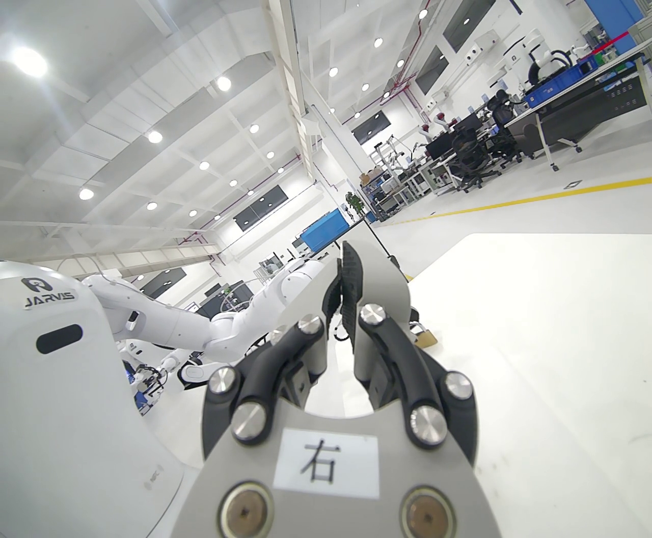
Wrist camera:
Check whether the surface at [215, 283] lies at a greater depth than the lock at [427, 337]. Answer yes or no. Yes
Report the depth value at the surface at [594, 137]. 2.57 m
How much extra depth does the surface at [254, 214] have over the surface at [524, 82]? 3.73 m
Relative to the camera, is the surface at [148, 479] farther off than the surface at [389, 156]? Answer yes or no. No
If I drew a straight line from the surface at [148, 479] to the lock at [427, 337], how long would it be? 0.51 m
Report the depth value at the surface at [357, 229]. 2.37 m
